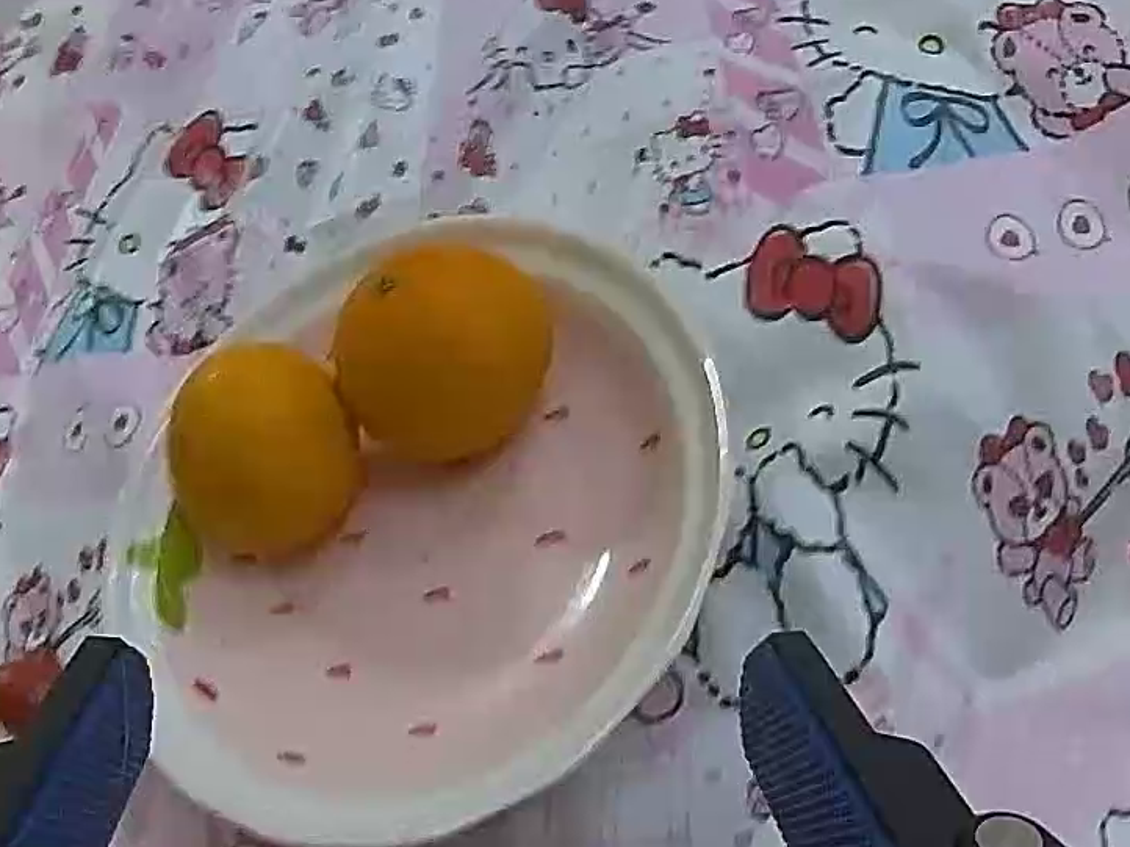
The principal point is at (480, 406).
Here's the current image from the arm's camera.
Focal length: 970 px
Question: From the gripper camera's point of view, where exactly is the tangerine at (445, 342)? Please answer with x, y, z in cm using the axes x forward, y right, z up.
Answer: (26.3, 0.0, 1.6)

